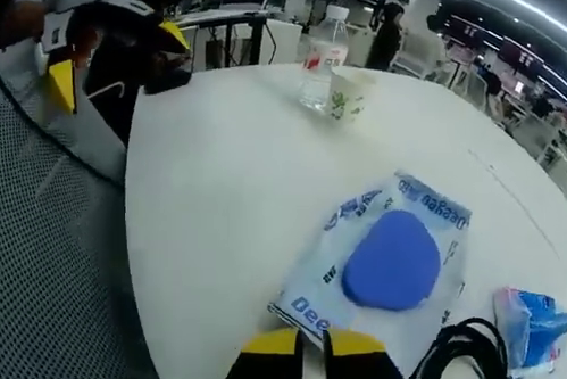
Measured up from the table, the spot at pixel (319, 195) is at 0.0 in.
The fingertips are 1.2 in off the table.
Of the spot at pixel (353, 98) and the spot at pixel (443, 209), the spot at pixel (443, 209) is lower.
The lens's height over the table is 6.3 in.
